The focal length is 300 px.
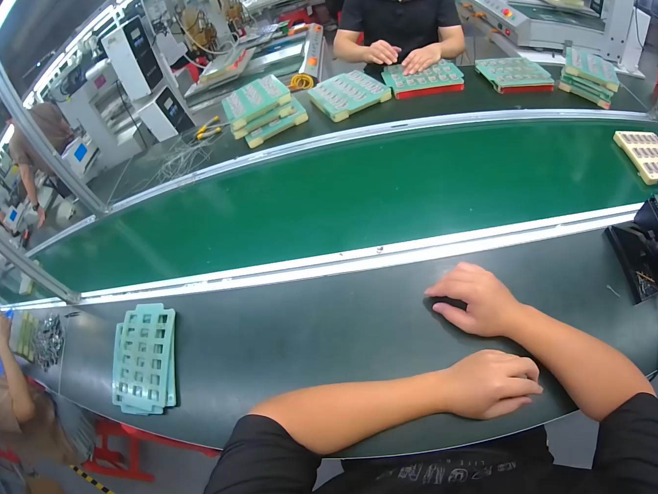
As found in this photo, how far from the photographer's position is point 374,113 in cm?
73.8

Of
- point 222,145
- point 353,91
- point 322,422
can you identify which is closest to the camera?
point 322,422

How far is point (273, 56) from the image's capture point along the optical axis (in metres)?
3.290

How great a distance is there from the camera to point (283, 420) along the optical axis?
0.317 meters

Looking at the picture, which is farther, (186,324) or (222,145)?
(222,145)

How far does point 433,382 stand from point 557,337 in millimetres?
172

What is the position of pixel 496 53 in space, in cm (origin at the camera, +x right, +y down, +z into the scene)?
(67.3, -83.1, 93.0)

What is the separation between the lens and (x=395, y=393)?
31.9 centimetres

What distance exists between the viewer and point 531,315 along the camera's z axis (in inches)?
12.64

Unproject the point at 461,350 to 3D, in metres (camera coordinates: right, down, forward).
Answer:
(0.182, 0.148, 0.375)

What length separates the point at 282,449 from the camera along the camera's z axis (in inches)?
10.47

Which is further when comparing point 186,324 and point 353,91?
point 353,91

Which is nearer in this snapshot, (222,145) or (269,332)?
(269,332)

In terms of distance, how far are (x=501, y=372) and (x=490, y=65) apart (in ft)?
2.738

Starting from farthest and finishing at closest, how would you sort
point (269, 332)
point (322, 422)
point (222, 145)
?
point (222, 145) → point (269, 332) → point (322, 422)

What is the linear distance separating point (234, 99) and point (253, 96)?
2.96 inches

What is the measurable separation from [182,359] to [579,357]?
2.082 feet

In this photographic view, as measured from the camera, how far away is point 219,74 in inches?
40.55

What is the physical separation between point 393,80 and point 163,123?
0.813 m

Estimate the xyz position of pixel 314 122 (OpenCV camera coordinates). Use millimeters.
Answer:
(-46, -338, 777)

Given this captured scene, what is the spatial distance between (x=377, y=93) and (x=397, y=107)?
6.6 cm

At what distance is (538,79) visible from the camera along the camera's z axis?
0.590 meters

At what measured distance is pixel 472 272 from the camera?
36.9 centimetres
